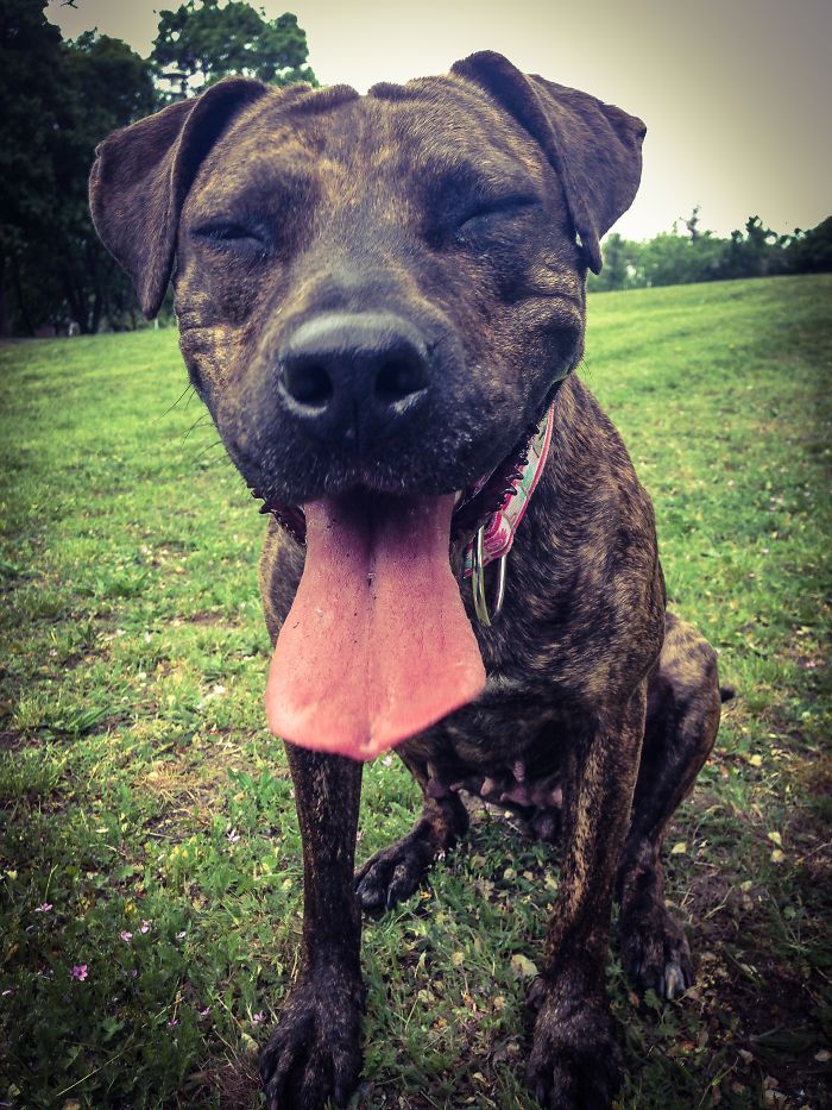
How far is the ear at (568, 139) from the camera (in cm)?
43.5
